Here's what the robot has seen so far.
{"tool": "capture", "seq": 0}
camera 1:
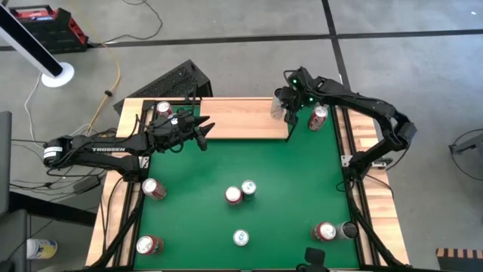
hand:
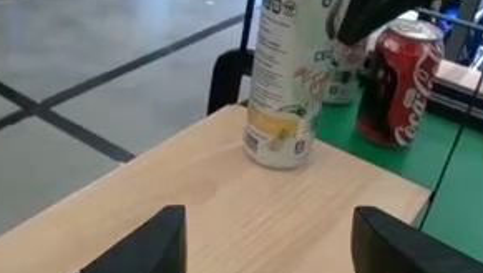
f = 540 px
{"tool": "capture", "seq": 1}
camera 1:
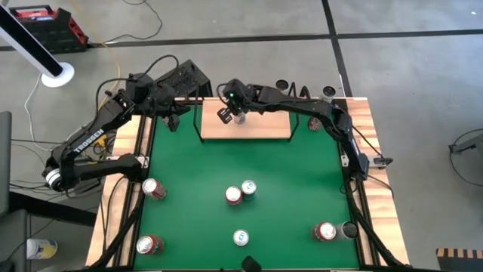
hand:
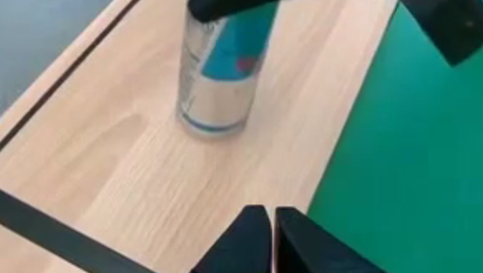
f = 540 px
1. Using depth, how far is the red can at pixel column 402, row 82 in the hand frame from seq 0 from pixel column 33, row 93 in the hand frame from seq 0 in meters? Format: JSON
{"value_m": 1.858}
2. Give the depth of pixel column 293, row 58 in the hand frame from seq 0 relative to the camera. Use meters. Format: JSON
{"value_m": 0.409}
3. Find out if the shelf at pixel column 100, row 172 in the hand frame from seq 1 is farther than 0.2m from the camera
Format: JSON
{"value": true}
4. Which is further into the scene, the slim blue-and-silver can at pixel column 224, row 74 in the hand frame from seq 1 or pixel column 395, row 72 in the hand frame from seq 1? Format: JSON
{"value": "pixel column 395, row 72 in the hand frame from seq 1"}
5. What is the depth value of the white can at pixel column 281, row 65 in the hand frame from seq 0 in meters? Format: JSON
{"value_m": 0.415}
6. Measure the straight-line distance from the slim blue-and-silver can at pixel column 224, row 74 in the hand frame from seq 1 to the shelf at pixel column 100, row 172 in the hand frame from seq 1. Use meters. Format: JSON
{"value_m": 0.106}
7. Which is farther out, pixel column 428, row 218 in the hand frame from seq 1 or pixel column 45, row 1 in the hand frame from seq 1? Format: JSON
{"value": "pixel column 45, row 1 in the hand frame from seq 1"}
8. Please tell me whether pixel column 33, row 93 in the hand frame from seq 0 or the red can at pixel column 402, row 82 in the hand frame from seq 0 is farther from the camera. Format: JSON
{"value": "pixel column 33, row 93 in the hand frame from seq 0"}
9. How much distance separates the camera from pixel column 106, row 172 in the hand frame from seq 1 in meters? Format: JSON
{"value_m": 0.355}
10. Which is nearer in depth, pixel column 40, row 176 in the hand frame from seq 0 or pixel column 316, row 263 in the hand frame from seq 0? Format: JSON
{"value": "pixel column 316, row 263 in the hand frame from seq 0"}
